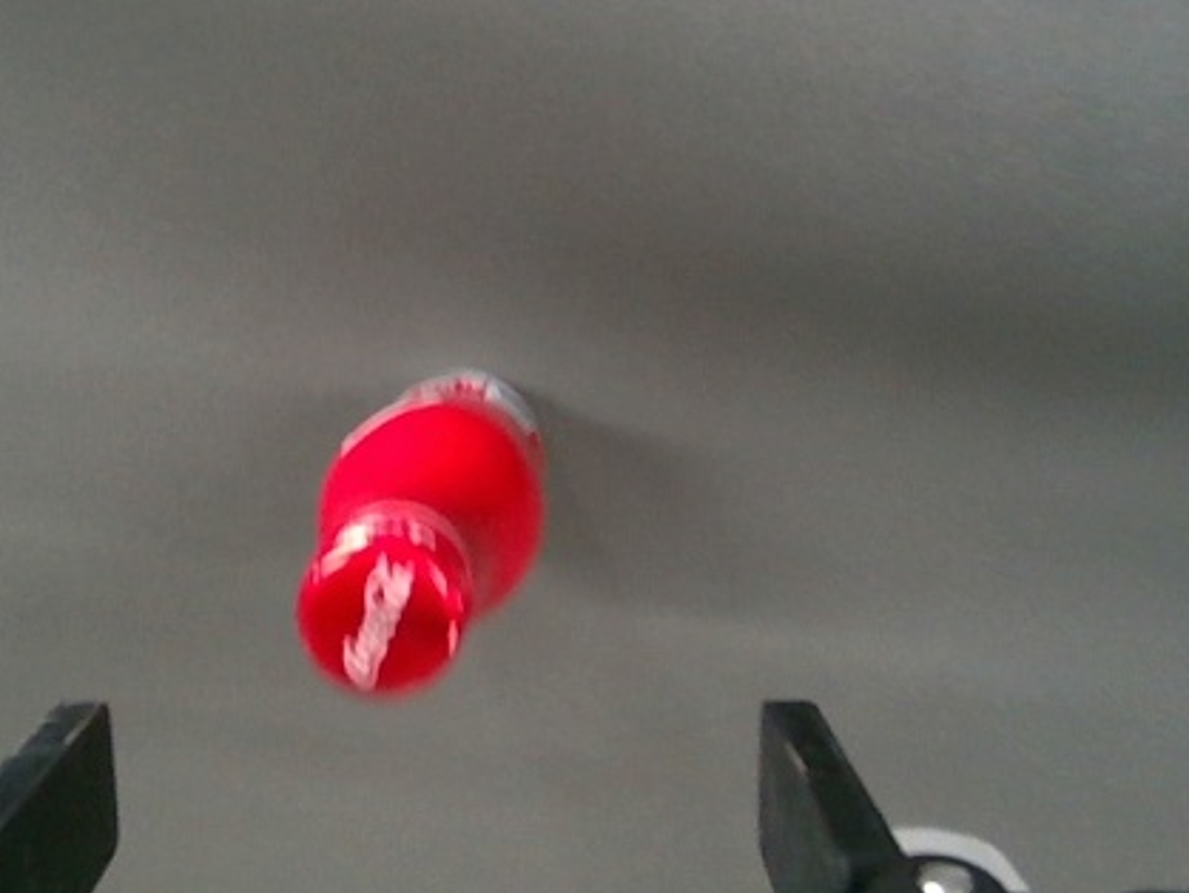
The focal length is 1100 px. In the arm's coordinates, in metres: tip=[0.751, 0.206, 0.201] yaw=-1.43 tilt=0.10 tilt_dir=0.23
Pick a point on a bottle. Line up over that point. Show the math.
Bottle: at (416, 530)
Spot straight below the gripper: (440, 648)
Error right in the image: about -0.004 m
Error up in the image: about 0.019 m
Image right, in the arm's axes = (cos(yaw), sin(yaw)) = (cos(-1.43), sin(-1.43)) = (0.140, -0.990)
Image up, in the arm's axes = (-sin(yaw), cos(yaw)) = (0.990, 0.140)
Move = error right * image right + error up * image up = -0.004 * (0.140, -0.990) + 0.019 * (0.990, 0.140) = (0.018, 0.007) m
Target = tip + move = (0.751, 0.206) + (0.018, 0.007) = (0.769, 0.213) m
Length of the move = sqrt(0.018^2 + 0.007^2) = 0.019 m
Lined up already (within 0.02 m)? 0.019 < 0.02, so yes
